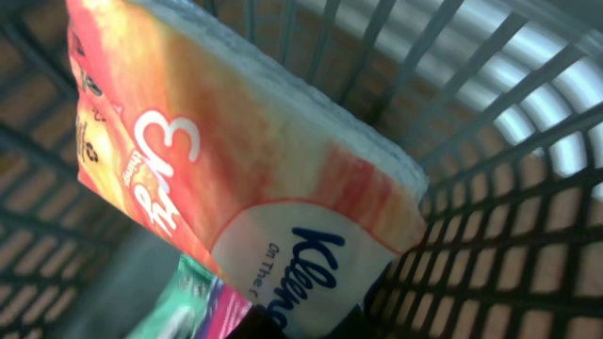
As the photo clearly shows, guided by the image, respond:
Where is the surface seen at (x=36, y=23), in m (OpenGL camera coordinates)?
(-0.112, 0.061, -0.127)

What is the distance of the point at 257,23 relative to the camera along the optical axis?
251 millimetres

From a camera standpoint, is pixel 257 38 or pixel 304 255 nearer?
pixel 304 255

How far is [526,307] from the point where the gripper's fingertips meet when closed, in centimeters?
13.6

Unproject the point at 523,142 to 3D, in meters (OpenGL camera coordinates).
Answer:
(0.152, 0.019, -0.211)

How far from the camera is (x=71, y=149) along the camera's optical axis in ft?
0.577

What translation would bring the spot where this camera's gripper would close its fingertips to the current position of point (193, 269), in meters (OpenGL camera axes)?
(-0.099, -0.057, -0.182)

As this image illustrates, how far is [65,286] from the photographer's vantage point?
9.63 inches

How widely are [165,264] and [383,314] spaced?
211 mm

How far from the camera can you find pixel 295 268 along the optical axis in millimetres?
66

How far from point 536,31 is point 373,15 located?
0.094 m

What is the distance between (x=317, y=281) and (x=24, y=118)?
16.4 cm

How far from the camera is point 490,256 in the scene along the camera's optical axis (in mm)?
200

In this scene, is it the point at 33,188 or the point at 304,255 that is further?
the point at 33,188

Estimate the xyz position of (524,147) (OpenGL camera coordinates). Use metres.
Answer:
(0.153, 0.016, -0.211)

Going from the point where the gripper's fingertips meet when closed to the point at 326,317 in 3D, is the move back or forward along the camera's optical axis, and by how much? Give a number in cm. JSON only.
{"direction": "back", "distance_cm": 3.4}

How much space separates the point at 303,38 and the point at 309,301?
0.232 metres

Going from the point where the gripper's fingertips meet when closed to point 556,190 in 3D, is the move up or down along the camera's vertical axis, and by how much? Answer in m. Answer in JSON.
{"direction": "up", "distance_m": 0.021}

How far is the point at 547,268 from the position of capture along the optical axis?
15.9 cm

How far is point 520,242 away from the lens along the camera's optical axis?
0.605ft

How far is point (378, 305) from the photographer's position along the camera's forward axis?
0.291 meters

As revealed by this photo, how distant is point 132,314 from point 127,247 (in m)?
0.061

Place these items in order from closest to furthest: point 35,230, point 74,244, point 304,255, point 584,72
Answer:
point 304,255
point 584,72
point 35,230
point 74,244

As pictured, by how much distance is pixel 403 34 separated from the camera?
0.675 ft

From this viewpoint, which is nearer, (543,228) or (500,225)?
(543,228)

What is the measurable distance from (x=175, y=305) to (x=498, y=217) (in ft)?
0.850

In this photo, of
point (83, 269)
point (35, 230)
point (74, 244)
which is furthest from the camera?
point (83, 269)
